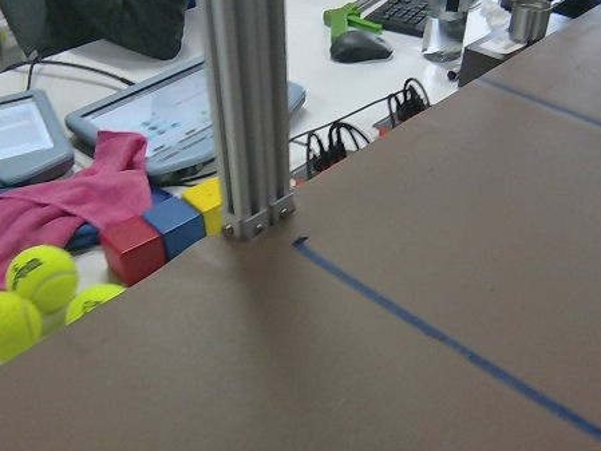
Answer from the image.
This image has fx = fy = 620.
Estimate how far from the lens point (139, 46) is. Looks like 42.1 inches.
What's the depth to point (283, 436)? Roughly 15.7 inches.
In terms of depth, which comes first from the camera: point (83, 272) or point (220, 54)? Point (220, 54) is nearer the lens.
